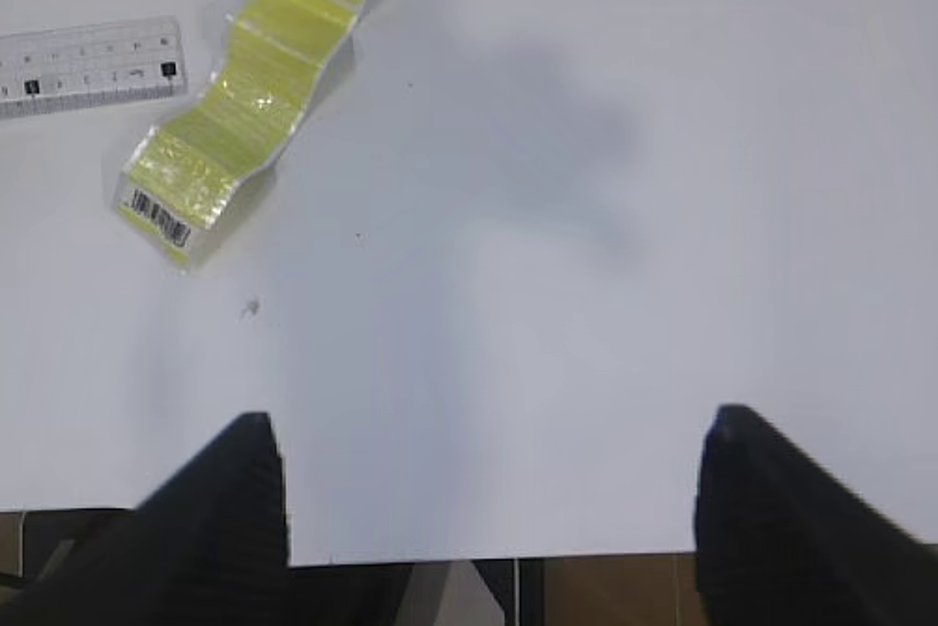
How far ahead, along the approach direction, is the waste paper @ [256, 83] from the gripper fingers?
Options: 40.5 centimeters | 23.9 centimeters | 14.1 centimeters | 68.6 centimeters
23.9 centimeters
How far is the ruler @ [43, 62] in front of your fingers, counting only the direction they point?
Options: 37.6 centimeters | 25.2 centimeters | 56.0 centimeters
25.2 centimeters
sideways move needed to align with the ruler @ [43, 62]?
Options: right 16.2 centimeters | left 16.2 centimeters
left 16.2 centimeters
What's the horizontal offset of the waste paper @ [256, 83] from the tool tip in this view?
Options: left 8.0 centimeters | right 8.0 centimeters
left 8.0 centimeters
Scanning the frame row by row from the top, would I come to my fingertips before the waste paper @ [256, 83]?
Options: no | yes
no
